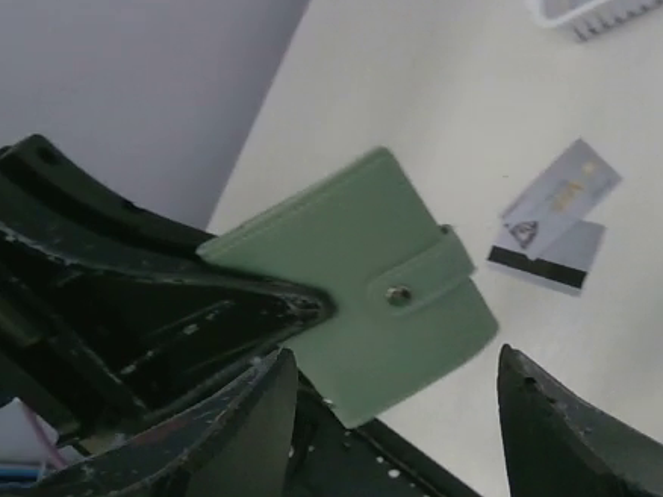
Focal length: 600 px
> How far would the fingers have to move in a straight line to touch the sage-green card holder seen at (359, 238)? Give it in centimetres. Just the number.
7.4
